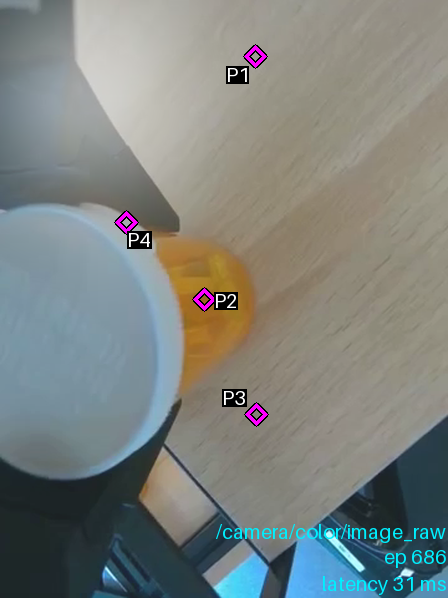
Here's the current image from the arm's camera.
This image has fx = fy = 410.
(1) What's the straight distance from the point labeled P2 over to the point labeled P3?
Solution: 40 millimetres
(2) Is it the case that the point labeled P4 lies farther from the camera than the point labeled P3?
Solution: no
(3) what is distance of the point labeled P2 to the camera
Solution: 96 millimetres
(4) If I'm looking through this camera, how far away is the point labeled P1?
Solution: 106 millimetres
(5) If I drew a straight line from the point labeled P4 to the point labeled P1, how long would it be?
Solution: 70 millimetres
